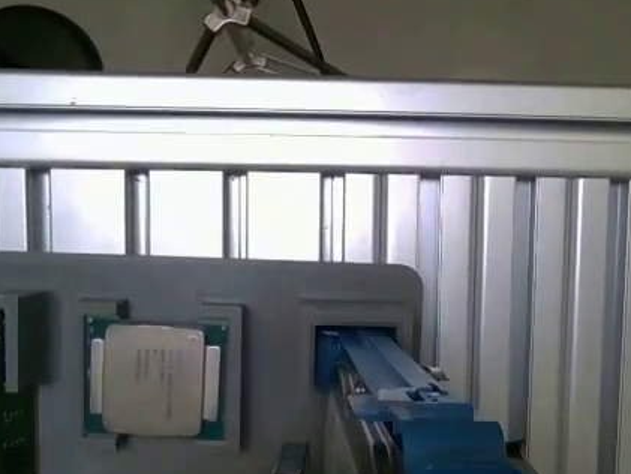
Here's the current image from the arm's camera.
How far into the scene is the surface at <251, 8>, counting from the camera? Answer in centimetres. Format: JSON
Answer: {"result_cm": 73.3}
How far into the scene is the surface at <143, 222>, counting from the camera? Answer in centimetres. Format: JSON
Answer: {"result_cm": 24.7}
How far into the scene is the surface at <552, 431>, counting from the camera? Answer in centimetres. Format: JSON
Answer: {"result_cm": 24.0}
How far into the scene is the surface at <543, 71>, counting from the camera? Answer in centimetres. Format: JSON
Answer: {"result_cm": 106.9}
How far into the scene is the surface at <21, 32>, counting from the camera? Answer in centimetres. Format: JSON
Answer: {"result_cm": 107.5}
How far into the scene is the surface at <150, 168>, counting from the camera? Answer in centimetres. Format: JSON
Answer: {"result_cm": 24.6}
